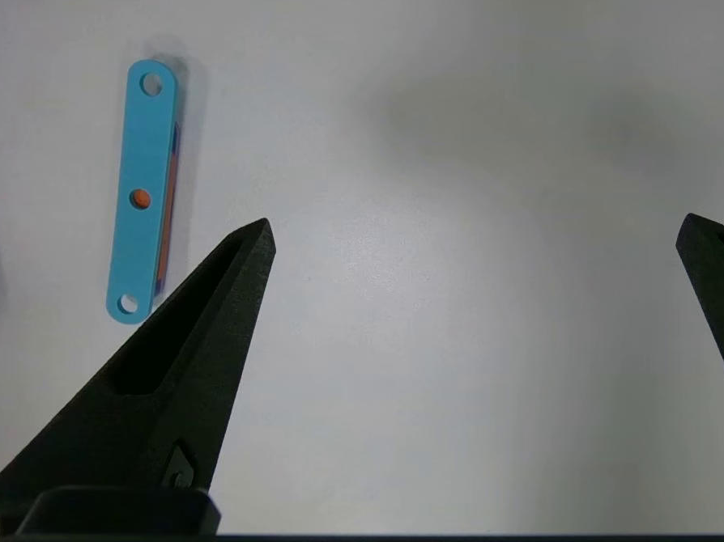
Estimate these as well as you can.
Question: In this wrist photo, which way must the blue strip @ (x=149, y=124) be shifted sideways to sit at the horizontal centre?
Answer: Right

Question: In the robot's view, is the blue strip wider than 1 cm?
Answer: Yes

